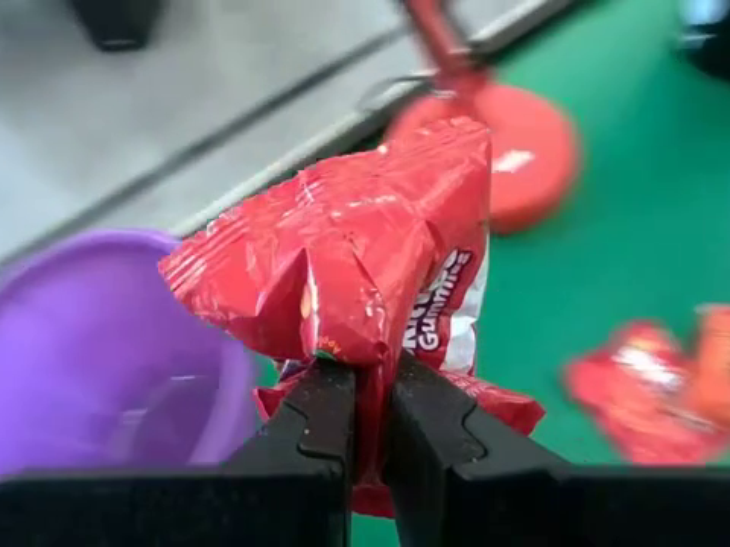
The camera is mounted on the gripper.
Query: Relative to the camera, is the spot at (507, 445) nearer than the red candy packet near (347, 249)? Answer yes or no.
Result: Yes.
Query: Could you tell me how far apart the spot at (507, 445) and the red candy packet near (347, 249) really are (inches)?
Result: 1.8 inches.
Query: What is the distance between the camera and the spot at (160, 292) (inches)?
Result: 10.9 inches.
